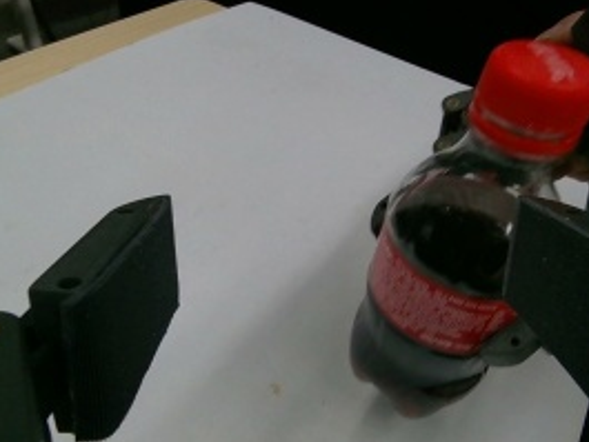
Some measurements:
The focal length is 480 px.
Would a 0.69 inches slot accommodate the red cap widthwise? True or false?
false
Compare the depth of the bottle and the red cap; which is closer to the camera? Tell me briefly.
The nearer one is the red cap.
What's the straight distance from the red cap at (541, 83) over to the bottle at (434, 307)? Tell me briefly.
roughly 3.0 inches
